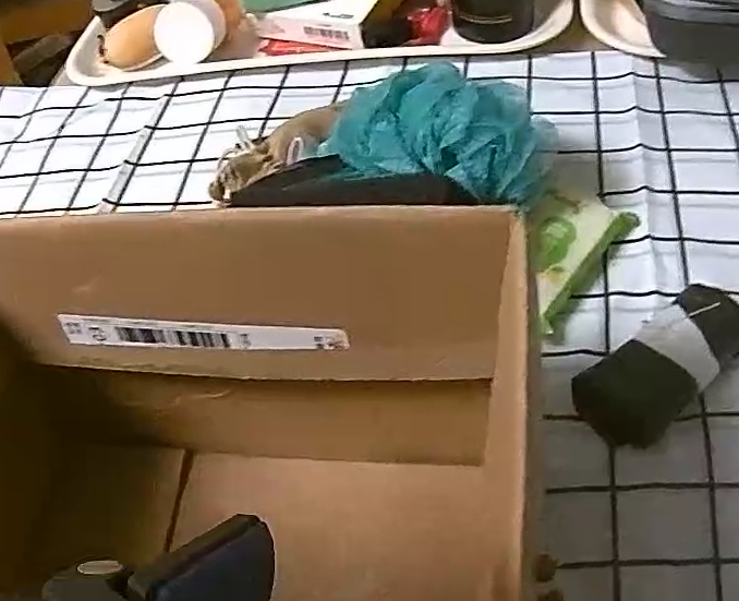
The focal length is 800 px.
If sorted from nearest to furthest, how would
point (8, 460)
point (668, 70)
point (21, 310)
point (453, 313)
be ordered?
point (453, 313)
point (21, 310)
point (8, 460)
point (668, 70)

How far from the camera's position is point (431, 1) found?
2.063 feet

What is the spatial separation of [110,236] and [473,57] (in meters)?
0.376

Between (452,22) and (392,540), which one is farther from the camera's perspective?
(452,22)

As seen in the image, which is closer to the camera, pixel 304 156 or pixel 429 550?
pixel 429 550

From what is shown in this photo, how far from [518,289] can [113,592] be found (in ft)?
0.556

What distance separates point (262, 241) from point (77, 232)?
7.7 cm

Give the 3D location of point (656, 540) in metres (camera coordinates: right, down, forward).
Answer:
(0.126, 0.108, 0.339)

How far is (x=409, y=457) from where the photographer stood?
1.241ft

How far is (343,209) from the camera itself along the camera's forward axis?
0.886ft

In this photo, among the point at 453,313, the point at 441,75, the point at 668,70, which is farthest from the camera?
the point at 668,70

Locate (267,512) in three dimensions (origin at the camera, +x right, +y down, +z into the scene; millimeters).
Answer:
(-51, 100, 385)

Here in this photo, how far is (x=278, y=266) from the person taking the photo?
0.290m

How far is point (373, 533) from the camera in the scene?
1.206 ft

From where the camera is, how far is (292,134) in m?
0.500

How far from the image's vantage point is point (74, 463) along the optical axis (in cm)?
41.8

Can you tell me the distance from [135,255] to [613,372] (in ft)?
0.727

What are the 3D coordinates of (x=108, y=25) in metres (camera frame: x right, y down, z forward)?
(-0.241, -0.241, 0.680)

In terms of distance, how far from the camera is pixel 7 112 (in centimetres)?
66.7

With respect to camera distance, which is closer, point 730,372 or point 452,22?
point 730,372

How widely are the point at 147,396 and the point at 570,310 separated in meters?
0.225

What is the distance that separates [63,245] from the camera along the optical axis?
1.002 ft

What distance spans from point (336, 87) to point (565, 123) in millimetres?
174
